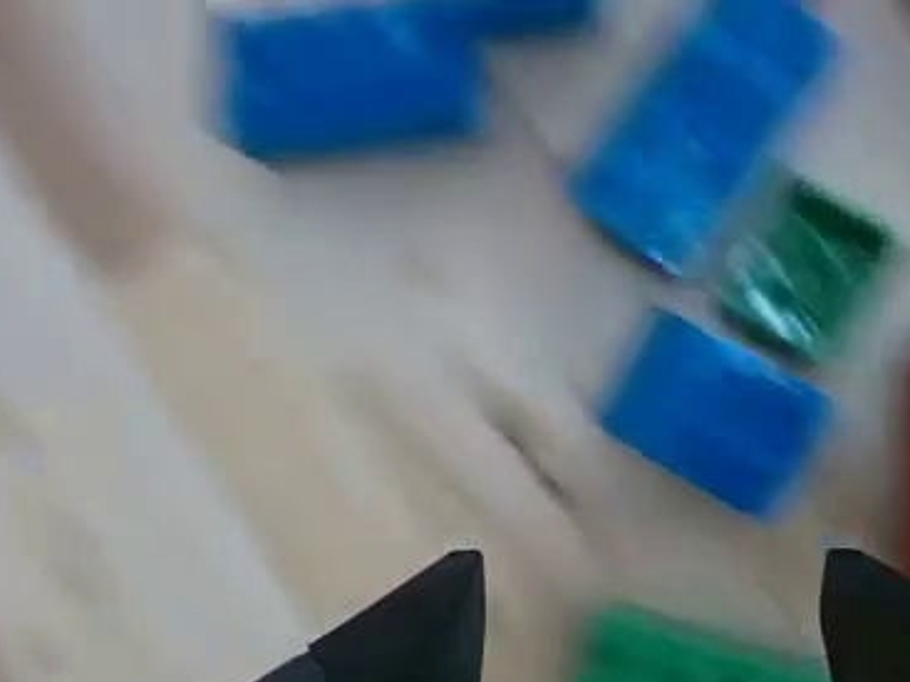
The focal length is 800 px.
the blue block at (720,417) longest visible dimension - 45 mm
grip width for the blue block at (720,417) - 32 mm
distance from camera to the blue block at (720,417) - 181 mm
